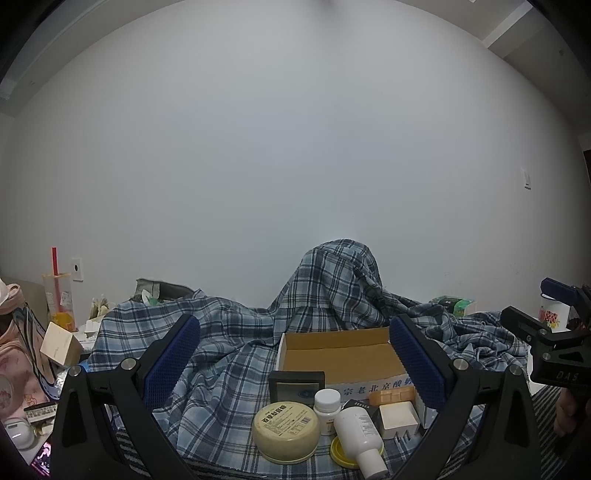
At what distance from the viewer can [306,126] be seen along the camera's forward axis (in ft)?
2.045

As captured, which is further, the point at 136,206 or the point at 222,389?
the point at 136,206

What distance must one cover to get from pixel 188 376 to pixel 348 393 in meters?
0.240

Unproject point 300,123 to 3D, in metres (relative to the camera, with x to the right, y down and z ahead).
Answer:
(0.014, -0.384, 0.622)

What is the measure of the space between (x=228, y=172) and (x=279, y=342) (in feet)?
1.584

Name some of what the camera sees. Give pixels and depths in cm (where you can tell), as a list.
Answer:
- printed lid (286, 430): 17.0 cm
- dark square case (296, 386): 24.0 cm
- orange block (392, 397): 22.9 cm
- yellow lid (338, 451)
- small white pill bottle (327, 404): 20.4 cm
- blue plaid cloth (229, 355): 38.3 cm

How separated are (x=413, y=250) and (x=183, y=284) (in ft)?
2.357

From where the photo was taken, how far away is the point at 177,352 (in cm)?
8.0

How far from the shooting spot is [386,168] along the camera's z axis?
0.639 metres

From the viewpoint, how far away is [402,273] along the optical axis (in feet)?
2.135

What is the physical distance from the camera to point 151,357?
6.7 centimetres

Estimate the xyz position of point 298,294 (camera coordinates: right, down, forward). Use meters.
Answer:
(0.006, 0.094, 0.464)

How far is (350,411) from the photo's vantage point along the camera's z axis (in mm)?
193

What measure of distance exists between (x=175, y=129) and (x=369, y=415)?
2.842ft

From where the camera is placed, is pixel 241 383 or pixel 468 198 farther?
pixel 468 198

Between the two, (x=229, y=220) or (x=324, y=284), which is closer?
(x=324, y=284)

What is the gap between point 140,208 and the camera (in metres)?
0.608

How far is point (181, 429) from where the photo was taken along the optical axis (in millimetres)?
172
